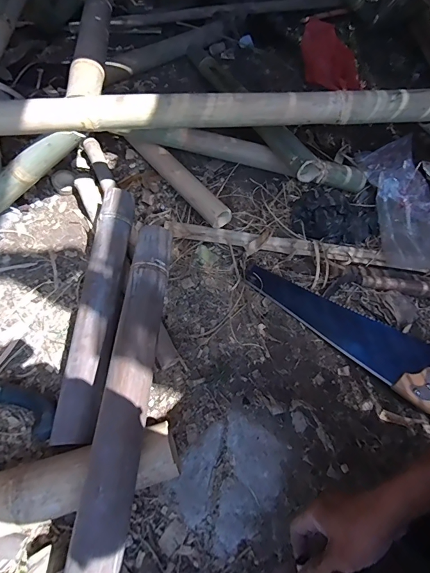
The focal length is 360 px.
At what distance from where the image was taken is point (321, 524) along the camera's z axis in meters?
0.417

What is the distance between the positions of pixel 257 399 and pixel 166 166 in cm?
57.9

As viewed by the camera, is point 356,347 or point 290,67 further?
point 290,67

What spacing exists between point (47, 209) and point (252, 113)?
55.6 centimetres

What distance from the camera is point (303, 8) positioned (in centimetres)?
125.1

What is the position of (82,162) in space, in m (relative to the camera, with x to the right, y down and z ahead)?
(-0.351, -0.332, 0.968)

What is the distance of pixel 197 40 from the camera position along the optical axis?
4.015 feet

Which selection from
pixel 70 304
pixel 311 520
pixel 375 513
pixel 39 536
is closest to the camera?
pixel 375 513

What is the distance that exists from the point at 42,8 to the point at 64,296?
3.455 ft

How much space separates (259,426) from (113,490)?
24.8cm

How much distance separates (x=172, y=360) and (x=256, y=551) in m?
0.314

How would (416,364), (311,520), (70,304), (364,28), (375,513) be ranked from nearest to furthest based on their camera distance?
1. (375,513)
2. (311,520)
3. (416,364)
4. (70,304)
5. (364,28)

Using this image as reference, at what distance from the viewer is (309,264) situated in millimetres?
809

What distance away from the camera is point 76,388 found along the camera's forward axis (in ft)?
2.083

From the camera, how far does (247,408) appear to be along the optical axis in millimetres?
662

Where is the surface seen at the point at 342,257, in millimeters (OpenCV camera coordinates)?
(291, -69, 810)

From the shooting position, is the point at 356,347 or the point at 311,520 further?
the point at 356,347

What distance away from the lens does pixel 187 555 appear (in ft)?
1.933

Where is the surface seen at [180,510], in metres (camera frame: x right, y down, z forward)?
(-0.052, 0.346, 0.615)

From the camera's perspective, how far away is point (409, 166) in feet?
2.762

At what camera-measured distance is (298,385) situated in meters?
0.692

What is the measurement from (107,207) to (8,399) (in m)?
0.394

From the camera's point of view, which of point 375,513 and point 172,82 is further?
point 172,82
